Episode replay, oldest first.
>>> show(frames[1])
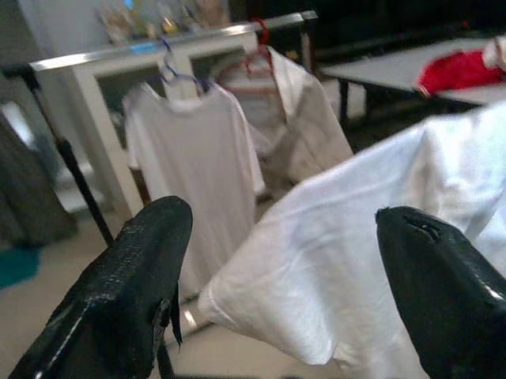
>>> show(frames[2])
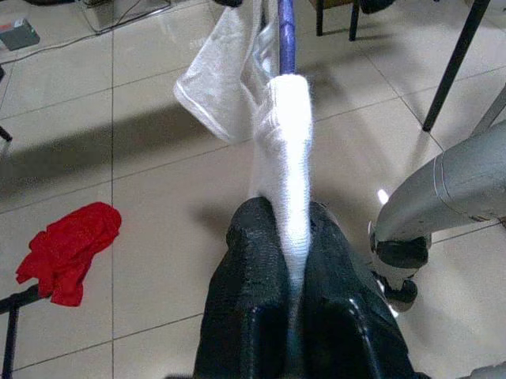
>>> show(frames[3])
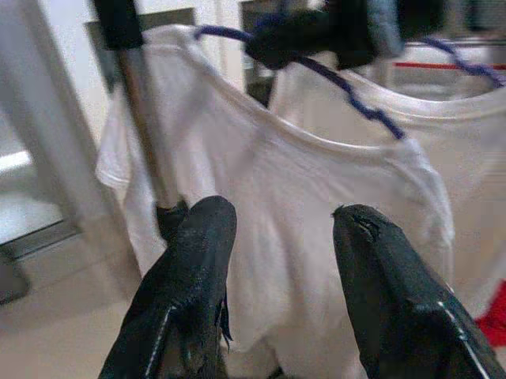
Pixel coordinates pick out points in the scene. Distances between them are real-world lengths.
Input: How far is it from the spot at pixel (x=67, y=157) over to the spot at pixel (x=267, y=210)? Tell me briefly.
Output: I get 32.6in.
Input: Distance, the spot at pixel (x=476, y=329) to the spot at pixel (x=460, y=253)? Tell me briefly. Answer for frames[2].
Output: Roughly 7.6in in a straight line.
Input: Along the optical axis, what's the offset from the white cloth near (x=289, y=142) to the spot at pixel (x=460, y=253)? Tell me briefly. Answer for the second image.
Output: Approximately 31.8in.
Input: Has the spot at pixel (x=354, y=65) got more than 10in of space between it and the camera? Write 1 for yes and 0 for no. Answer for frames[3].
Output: 0
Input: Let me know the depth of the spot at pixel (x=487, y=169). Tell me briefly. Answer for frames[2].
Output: Maybe 13.7in.
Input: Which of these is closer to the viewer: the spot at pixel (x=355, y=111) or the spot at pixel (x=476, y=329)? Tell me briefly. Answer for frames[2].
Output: The spot at pixel (x=476, y=329) sits closer.
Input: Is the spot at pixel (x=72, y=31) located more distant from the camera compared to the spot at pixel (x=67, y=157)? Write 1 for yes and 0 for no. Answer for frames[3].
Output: 0
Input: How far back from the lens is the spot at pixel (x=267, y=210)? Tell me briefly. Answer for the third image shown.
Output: Roughly 13.9in.
